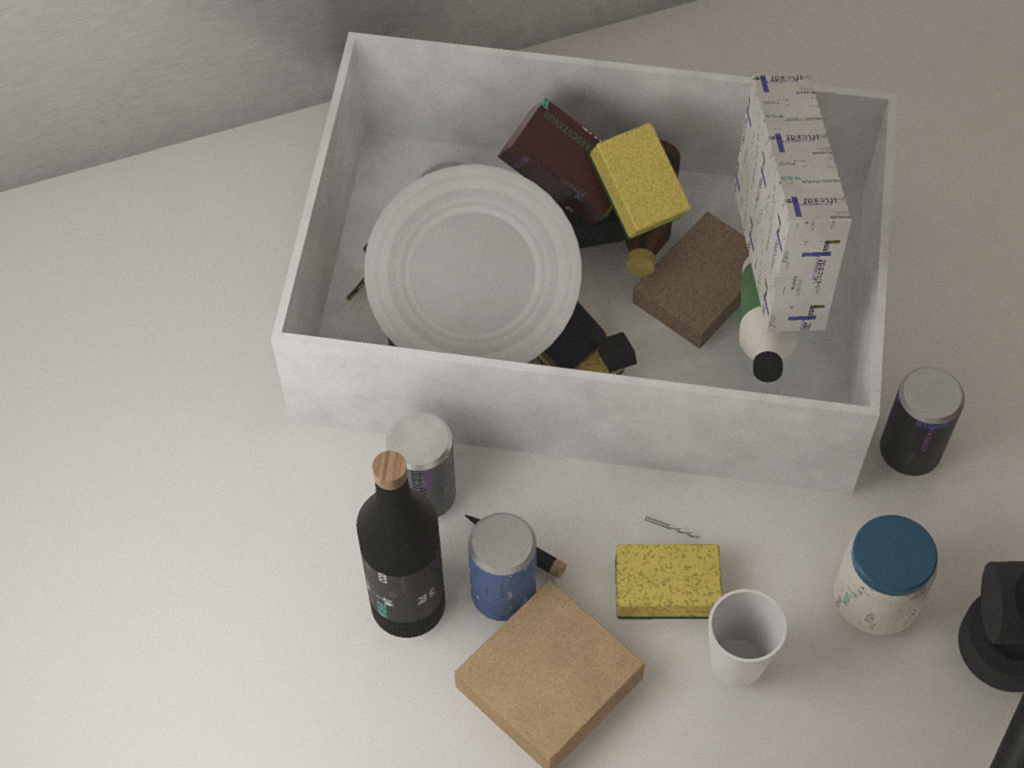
Operator: need width of the sponge near (667, 580)
A) 4 cm B) 7 cm
Robot: B) 7 cm
Operator: So how long's the sponge near (667, 580)?
A) 10 cm B) 16 cm
Robot: A) 10 cm
Operator: Distance of the sponge near (667, 580) from the lens?
A) 93 cm B) 48 cm C) 25 cm D) 181 cm
Robot: D) 181 cm
